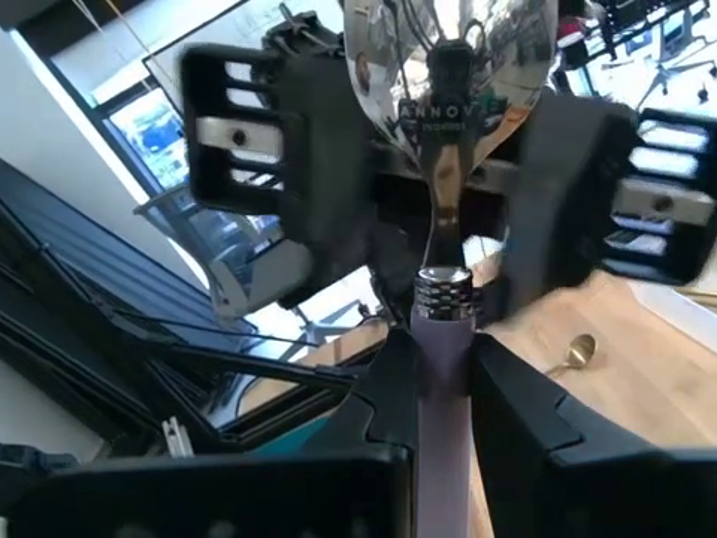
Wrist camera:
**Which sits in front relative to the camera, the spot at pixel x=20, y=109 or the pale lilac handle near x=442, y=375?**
That would be the pale lilac handle near x=442, y=375.

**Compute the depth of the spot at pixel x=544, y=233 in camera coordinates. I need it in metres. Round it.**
Close to 0.14 metres.

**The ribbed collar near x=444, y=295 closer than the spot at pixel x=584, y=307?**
yes

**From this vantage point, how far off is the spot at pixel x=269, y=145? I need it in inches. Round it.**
Roughly 7 inches from the viewpoint.

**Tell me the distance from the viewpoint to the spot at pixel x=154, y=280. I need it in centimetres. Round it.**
311 centimetres from the camera.

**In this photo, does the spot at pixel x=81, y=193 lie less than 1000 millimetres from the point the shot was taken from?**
no

